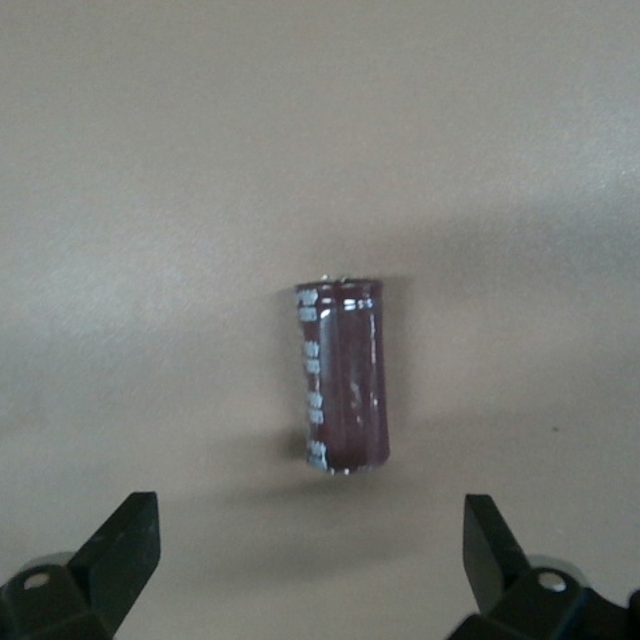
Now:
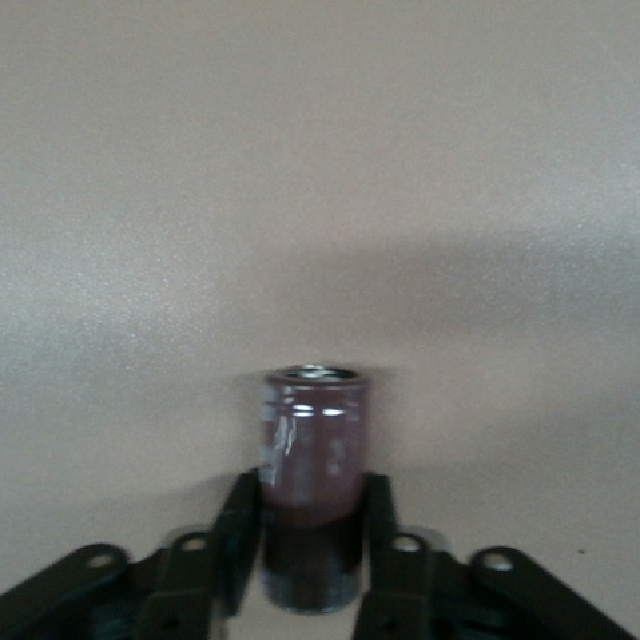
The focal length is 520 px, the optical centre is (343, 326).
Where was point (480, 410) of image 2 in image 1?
[460, 311]
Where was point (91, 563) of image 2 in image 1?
on the gripper
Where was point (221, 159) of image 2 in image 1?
[227, 109]
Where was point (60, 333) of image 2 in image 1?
[105, 266]
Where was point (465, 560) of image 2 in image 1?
on the gripper
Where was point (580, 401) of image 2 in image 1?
[548, 299]
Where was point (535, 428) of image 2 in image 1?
[509, 324]
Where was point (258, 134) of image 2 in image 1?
[257, 85]
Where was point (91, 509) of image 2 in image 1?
[140, 411]
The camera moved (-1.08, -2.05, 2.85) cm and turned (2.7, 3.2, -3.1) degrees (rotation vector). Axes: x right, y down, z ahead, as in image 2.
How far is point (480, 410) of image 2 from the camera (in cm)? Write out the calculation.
Same point in image 1: (460, 311)
Lens distortion: small
Without the rotation = (460, 311) rotated by (-2.7, -3.2, 3.1) degrees = (430, 341)
Shift in y = 341 - 410 = -69 px
Pixels from centre = 341 - 326 = 15 px
Depth = (focal length · move down - pixels from centre · move ahead) / shift = (520 · (-2.05) - 15 · 2.85) / (-69) = (-1066 - 42.75) / (-69) = -1108.75 / (-69) = 16.1 cm
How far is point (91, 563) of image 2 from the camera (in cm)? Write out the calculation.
Same point in image 1: it moves with the camera, so can't triangulate
Depth by eye ≈ 10.8 cm
